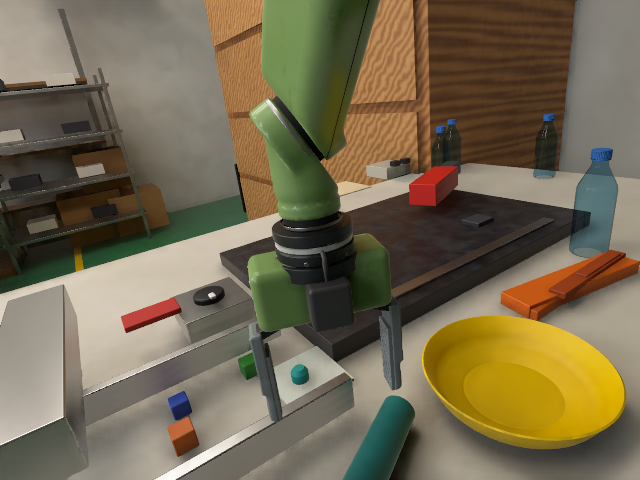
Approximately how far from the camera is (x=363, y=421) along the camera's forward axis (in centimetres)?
48.8

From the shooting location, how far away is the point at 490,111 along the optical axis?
5.830ft

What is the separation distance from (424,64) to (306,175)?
1.478m

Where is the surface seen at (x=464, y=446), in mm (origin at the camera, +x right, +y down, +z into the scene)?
(164, 234, 438)

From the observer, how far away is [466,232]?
0.927m

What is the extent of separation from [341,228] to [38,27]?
4864 mm

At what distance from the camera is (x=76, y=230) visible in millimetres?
3551

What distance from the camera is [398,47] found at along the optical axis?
157.9 centimetres

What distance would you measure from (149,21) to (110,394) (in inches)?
188.60

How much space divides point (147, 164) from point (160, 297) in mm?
4157

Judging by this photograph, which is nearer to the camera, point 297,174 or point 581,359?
point 297,174

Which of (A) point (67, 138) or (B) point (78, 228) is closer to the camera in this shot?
(A) point (67, 138)

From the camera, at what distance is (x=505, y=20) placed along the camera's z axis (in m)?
1.684

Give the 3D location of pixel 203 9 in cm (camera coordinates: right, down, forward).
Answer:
(-135.0, -267.1, 447.6)

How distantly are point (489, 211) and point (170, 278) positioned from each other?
0.856 meters

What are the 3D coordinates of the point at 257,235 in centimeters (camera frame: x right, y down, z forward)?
(-19.4, -1.4, 120.1)

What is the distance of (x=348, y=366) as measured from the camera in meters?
0.587

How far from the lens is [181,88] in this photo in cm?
455.2

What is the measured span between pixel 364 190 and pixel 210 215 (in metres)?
3.253

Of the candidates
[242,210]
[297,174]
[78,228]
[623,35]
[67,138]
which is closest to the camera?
[297,174]

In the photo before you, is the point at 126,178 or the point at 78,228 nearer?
the point at 78,228

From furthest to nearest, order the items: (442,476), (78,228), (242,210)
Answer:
(242,210), (78,228), (442,476)

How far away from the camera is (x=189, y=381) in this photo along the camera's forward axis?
0.600 meters
